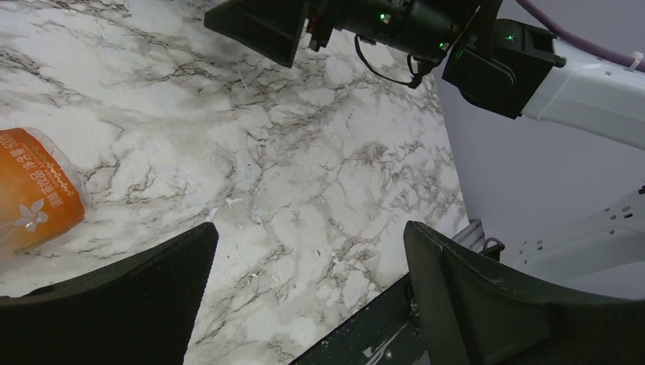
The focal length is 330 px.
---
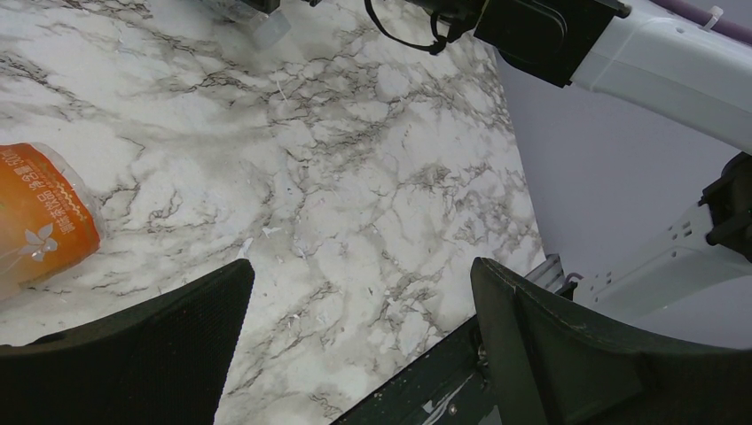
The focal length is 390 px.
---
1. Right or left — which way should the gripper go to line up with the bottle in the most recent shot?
Left.
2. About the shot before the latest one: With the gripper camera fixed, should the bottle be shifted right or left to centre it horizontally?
Right.
